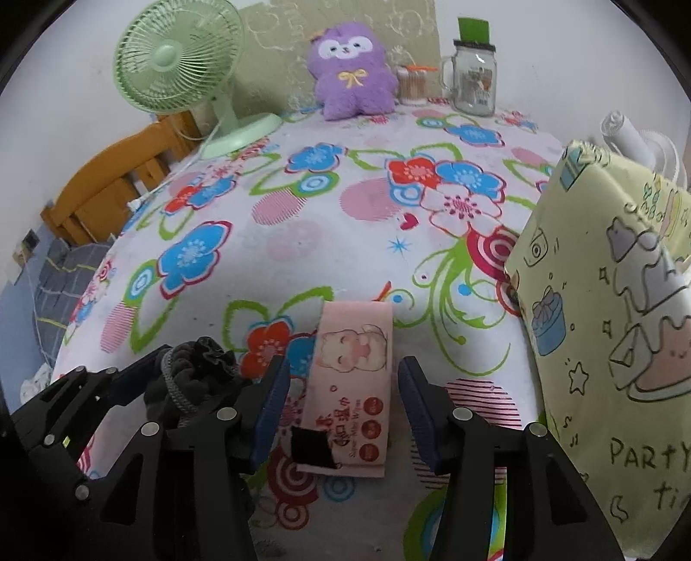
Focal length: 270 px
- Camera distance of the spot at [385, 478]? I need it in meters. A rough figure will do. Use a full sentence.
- The spot at [385, 478] lies at roughly 0.10m from the camera.
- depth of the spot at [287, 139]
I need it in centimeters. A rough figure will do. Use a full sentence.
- The spot at [287, 139] lies at roughly 35cm from the camera.
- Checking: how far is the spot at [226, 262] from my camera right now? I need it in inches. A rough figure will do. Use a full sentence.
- From where the picture was taken, the spot at [226, 262] is about 8in away.
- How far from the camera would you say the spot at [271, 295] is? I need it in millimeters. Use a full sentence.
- The camera is separated from the spot at [271, 295] by 173mm.
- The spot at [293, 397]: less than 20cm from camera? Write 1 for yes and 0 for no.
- 1
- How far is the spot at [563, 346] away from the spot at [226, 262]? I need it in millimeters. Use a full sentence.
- Between the spot at [563, 346] and the spot at [226, 262], the distance is 227mm.
